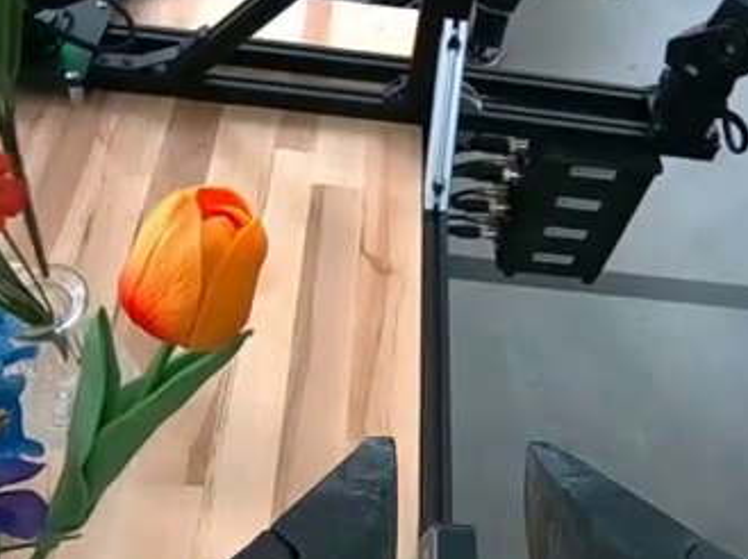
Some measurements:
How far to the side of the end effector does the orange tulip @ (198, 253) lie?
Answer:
left 2.4 in
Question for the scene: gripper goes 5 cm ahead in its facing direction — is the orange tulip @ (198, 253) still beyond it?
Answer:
yes
